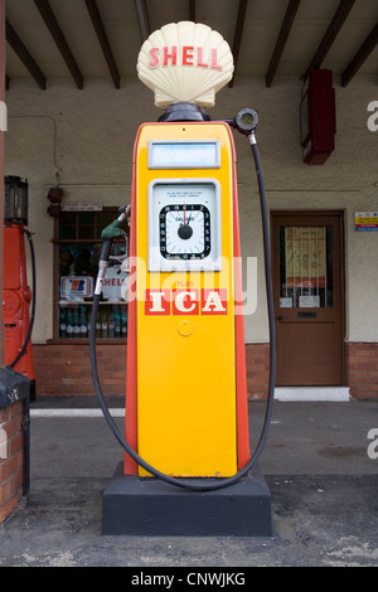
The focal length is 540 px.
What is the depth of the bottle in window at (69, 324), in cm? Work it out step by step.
Endpoints: (69, 308), (69, 337)
True size ≈ 37.0 cm
Size in the image = 337 − 308 = 29 px
Distance = focal length × true size / size in the image = 540 × 37.0 / 29 = 689.0 cm
